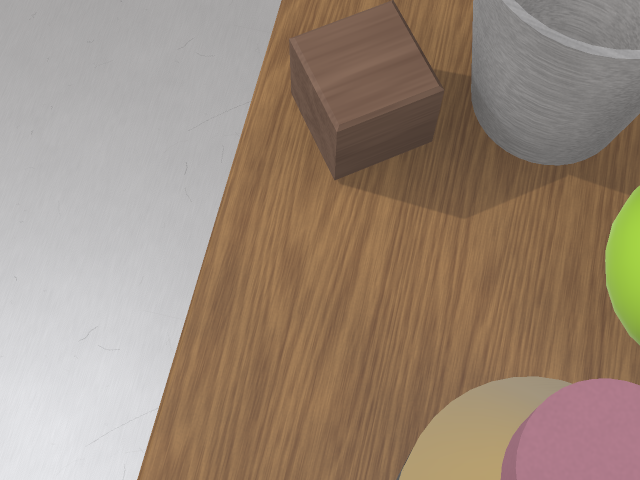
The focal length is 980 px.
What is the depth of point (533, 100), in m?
0.313
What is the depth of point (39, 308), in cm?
109.6
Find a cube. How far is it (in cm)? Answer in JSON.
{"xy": [364, 89], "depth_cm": 32.6}
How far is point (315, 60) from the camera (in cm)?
33.0
